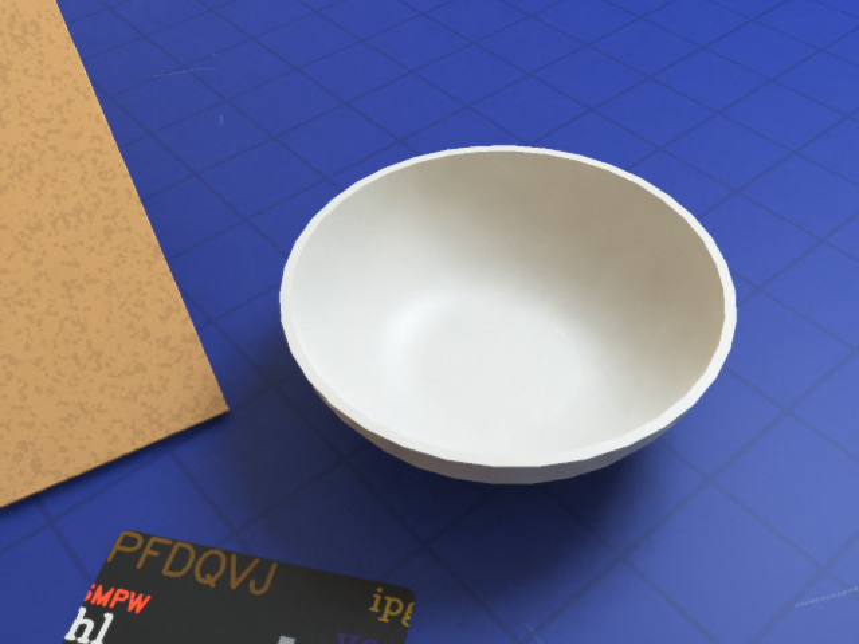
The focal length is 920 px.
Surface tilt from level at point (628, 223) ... 65 degrees
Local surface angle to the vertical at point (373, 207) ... 19 degrees
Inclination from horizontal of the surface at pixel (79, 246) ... 41 degrees
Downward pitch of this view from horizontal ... 47 degrees
